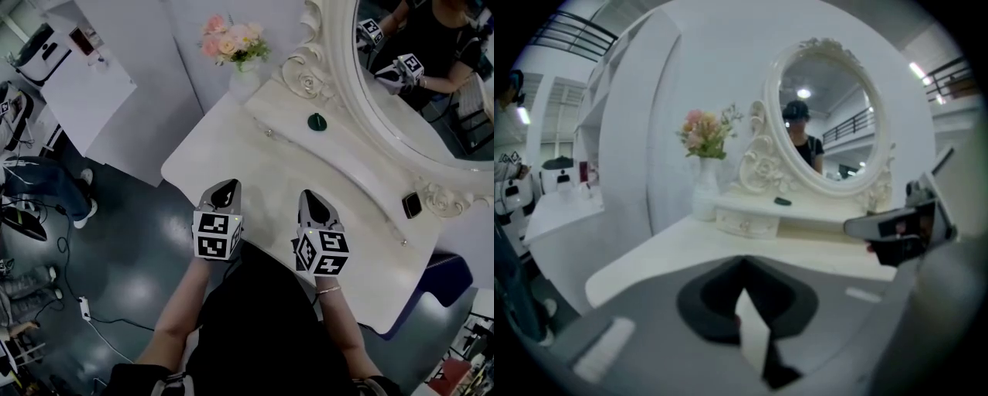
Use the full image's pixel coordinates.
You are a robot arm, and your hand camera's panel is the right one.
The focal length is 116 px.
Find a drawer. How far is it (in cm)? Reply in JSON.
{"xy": [745, 225], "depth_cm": 28.9}
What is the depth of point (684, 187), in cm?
48.5
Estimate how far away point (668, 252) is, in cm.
20.8
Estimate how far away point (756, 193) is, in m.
0.387
